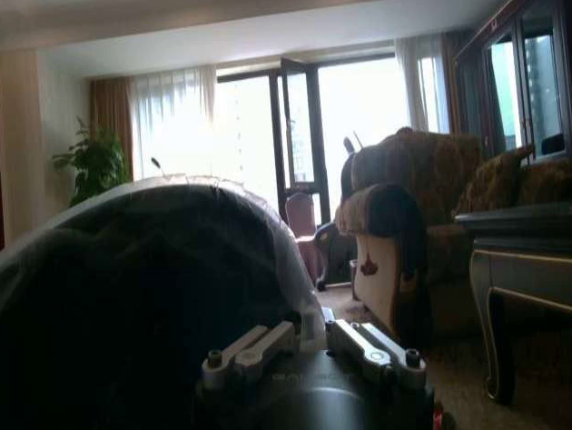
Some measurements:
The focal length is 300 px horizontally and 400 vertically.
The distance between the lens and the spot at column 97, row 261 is 0.2 meters.
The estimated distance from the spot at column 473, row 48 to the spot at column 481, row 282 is 3.3 meters.
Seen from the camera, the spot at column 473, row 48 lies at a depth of 3.5 meters.
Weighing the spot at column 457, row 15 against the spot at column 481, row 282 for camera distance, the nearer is the spot at column 481, row 282.
